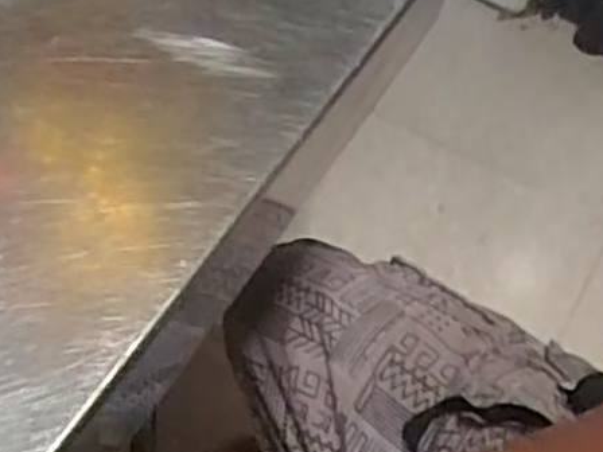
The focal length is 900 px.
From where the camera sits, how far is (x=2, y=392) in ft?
0.81

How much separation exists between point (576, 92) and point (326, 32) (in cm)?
121.0

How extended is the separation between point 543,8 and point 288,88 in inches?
52.32

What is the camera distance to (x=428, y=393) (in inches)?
20.10

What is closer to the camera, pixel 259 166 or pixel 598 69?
pixel 259 166

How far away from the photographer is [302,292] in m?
0.57

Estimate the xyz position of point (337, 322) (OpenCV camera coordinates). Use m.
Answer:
(0.021, 0.058, 0.548)

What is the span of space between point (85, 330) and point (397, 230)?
99.1 centimetres

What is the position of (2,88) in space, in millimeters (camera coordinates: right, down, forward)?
(-108, -50, 316)

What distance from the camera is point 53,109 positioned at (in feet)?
1.02

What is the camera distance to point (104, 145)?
12.03 inches

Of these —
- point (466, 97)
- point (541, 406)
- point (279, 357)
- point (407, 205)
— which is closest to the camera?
point (541, 406)

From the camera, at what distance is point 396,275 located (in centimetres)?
57.7

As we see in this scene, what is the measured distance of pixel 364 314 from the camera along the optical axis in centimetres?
54.9

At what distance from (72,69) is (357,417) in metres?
0.28

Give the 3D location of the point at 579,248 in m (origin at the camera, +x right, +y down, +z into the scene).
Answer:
(0.380, 0.030, 1.273)

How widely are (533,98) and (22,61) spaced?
124.5cm

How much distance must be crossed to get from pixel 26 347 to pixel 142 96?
10.8 cm

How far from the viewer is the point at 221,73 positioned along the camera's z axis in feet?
1.09

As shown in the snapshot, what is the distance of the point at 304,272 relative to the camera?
0.59 metres

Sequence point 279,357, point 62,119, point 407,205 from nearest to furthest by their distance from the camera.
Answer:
point 62,119 → point 279,357 → point 407,205

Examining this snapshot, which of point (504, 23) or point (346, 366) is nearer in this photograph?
point (346, 366)

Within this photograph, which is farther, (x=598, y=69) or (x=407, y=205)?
(x=598, y=69)
